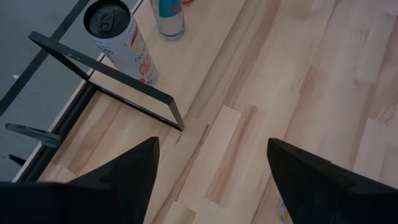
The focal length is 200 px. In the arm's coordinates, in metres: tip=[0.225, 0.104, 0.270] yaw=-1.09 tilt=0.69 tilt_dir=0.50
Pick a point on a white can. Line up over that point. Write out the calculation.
White can: at (121, 40)
Where the gripper would land: (210, 174)
Offset right in the picture: about -0.103 m
Offset up in the picture: about 0.142 m
Picture right, in the arm's axes = (cos(yaw), sin(yaw)) = (cos(-1.09), sin(-1.09)) = (0.462, -0.887)
Picture up, in the arm's axes = (-sin(yaw), cos(yaw)) = (0.887, 0.462)
Move = offset right * picture right + offset up * picture up = -0.103 * (0.462, -0.887) + 0.142 * (0.887, 0.462) = (0.078, 0.157) m
Target = tip + move = (0.225, 0.104) + (0.078, 0.157) = (0.303, 0.261) m
Length of the move = sqrt(0.078^2 + 0.157^2) = 0.175 m
Lined up before the move (within 0.02 m)? 0.175 >= 0.02, so no
